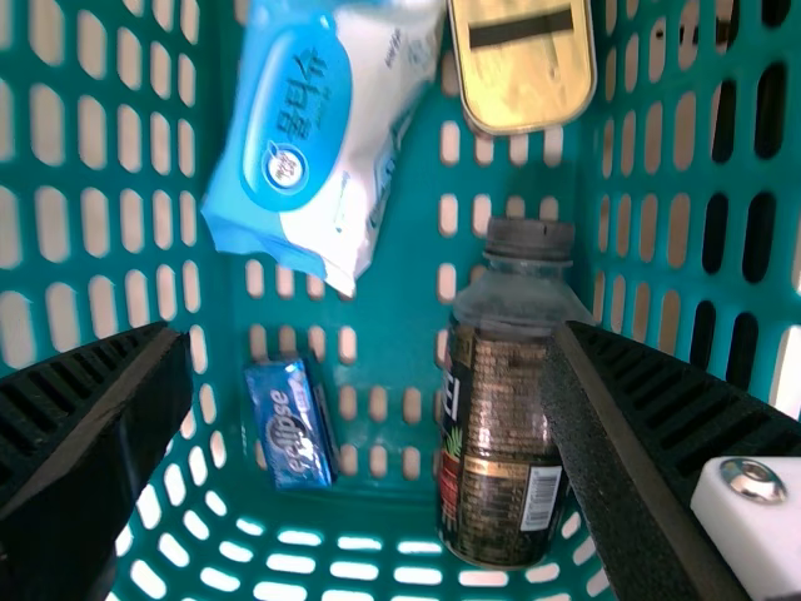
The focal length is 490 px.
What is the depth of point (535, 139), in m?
0.255
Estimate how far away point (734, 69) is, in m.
0.141
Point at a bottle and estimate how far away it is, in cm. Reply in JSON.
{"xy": [498, 426], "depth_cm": 21.1}
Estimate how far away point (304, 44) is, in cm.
20.1
